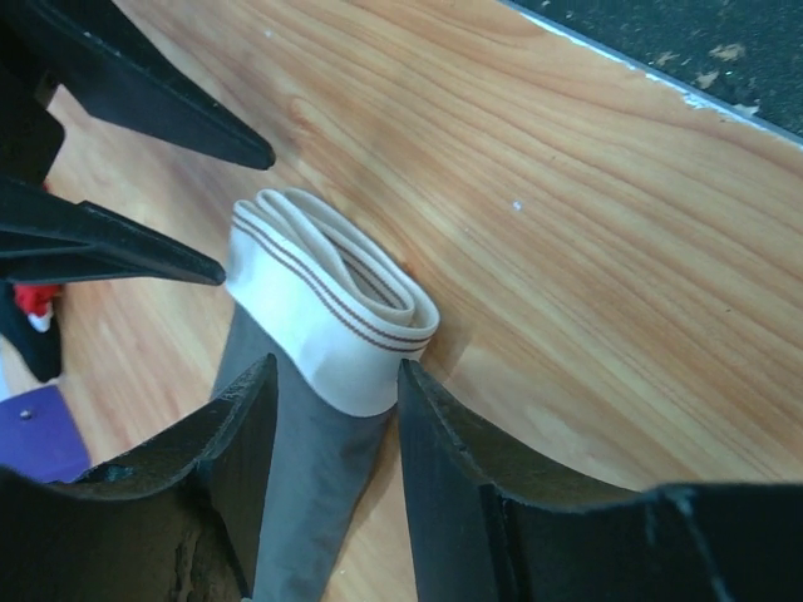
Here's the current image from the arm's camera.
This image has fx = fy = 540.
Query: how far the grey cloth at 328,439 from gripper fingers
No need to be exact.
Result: 0.05 meters
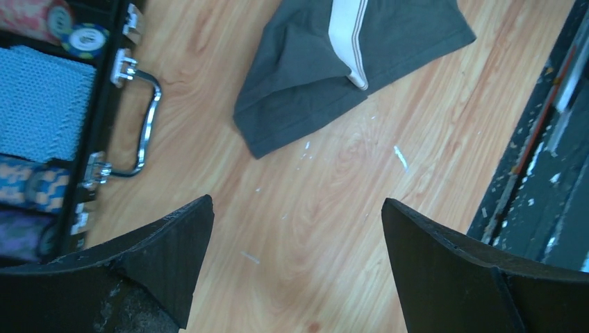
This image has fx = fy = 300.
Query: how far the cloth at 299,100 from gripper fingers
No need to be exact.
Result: 0.18 meters
